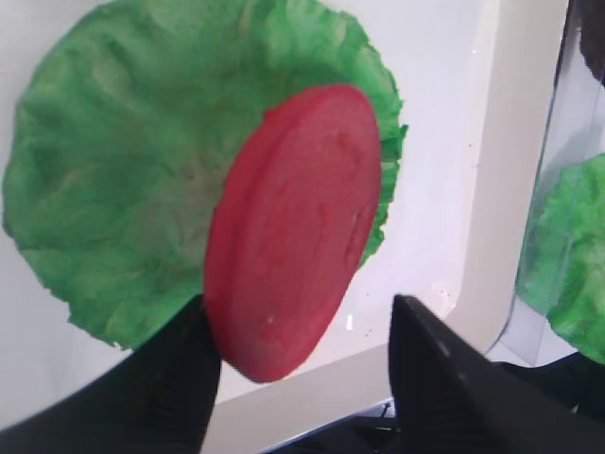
What distance separates the spot at column 587, row 333 from the camera?
A: 72.9 centimeters B: 125.6 centimeters C: 42.3 centimeters D: 24.6 centimeters

D

Checking: how far is the spot at column 429, row 396 from my camera right now?
A: 1.9 centimeters B: 8.9 centimeters C: 0.9 centimeters D: 4.1 centimeters

B

30 centimeters — is the spot at column 162, row 240 closer than that to the camera?
A: Yes B: No

A

